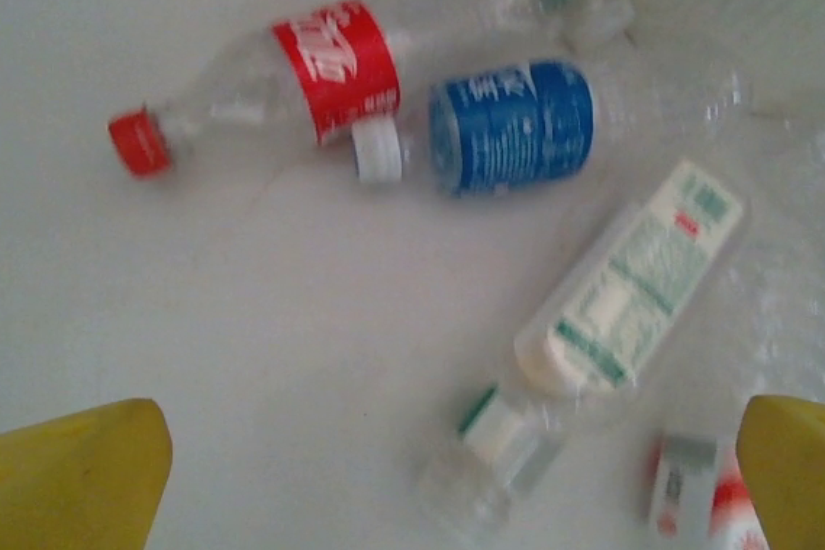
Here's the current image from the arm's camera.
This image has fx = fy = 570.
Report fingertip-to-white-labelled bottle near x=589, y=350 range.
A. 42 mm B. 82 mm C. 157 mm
C
